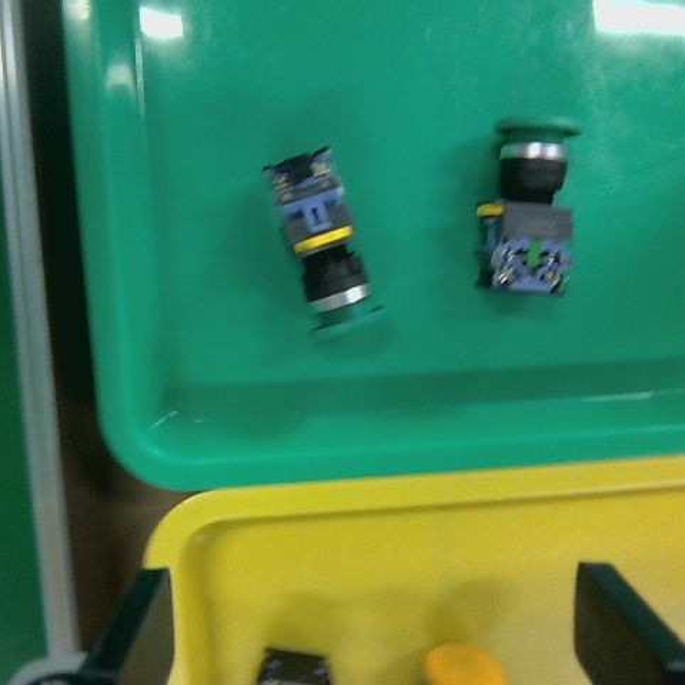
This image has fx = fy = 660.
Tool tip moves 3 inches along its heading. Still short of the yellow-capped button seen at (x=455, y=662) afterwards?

Yes.

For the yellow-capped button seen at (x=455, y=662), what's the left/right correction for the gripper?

2.1 inches to the right.

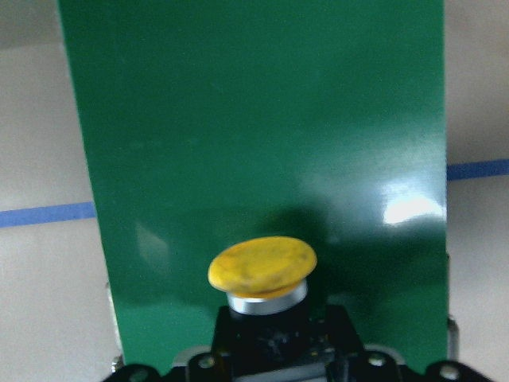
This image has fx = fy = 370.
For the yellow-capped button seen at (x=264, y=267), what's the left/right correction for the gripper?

0.4 inches to the left.

